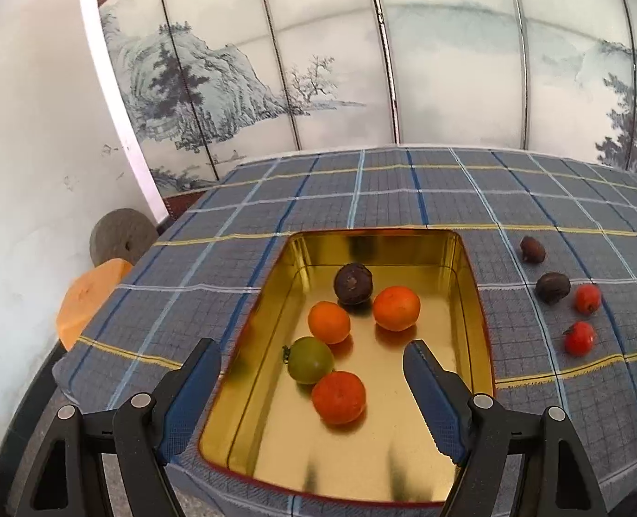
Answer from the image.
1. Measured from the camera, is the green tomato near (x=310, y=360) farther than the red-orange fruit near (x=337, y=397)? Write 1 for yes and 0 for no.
1
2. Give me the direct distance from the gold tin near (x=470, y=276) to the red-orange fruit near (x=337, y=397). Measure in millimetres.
Estimated: 142 millimetres.
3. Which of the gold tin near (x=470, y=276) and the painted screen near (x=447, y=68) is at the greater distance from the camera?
The more distant is the painted screen.
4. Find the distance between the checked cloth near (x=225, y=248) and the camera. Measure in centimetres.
Around 39.4 centimetres.
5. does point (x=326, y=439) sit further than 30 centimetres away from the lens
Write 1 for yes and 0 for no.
0
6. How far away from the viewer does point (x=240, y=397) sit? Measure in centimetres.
Estimated at 18.8 centimetres.
